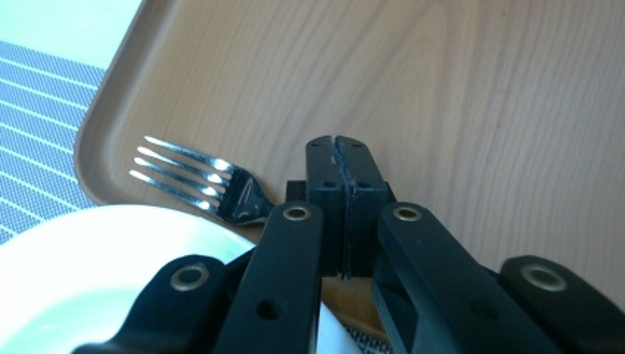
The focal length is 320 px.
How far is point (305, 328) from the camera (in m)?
0.048
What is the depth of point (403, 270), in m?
0.065
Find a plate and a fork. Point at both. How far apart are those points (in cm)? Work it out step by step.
Plate: pixel (78, 264), depth: about 12.1 cm
Fork: pixel (226, 193), depth: about 13.8 cm
Gap in the image plane: about 5.9 cm
Depth gap = 13.8 - 12.1 = 1.7 cm
Straight-line distance = sqrt(gap in the image plane^2 + depth gap^2) = sqrt(5.9^2 + 1.7^2) = 6.1 cm
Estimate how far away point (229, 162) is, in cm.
14.1
